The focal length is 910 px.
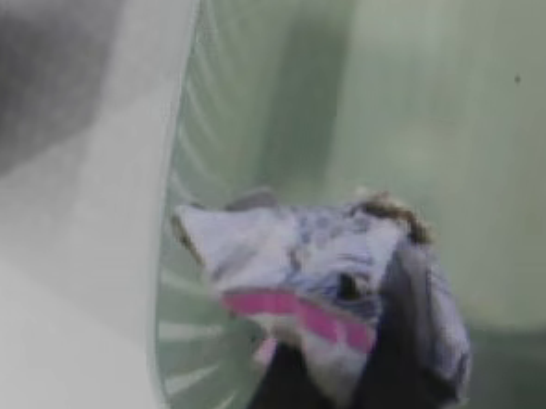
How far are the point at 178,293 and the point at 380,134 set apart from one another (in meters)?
0.108

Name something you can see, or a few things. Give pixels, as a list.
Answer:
- crumpled paper scrap (310, 278)

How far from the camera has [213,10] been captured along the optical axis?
22.2 centimetres

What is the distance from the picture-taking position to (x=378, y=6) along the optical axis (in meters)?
0.304

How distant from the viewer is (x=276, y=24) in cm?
29.7

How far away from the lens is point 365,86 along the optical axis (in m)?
0.299

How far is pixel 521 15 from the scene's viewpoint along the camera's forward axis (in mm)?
304

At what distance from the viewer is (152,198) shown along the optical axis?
0.963 feet

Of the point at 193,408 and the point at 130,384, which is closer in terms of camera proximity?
the point at 193,408

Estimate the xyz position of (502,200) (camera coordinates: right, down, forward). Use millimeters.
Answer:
(75, -1, 294)

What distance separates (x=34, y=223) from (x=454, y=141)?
0.137 meters

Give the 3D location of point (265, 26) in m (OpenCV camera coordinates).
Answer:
(-0.002, -0.057, 0.291)

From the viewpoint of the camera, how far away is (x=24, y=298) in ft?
0.945

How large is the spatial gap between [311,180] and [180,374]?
101mm

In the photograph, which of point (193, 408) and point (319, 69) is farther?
point (319, 69)

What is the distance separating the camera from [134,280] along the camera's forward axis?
0.289 meters

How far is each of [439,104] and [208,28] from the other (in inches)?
4.16
